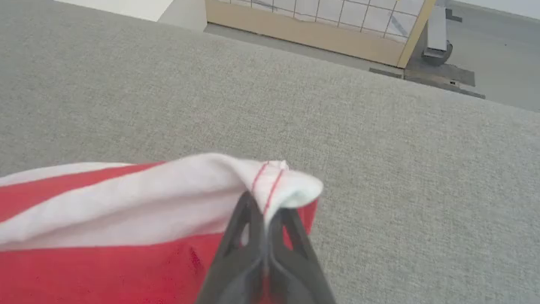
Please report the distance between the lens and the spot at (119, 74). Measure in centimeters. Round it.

28

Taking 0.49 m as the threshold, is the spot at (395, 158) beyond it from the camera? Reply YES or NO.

NO.

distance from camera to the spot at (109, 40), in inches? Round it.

12

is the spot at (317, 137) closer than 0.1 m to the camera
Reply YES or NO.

NO.

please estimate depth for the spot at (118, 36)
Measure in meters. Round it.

0.31

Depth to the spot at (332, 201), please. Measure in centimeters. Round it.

22

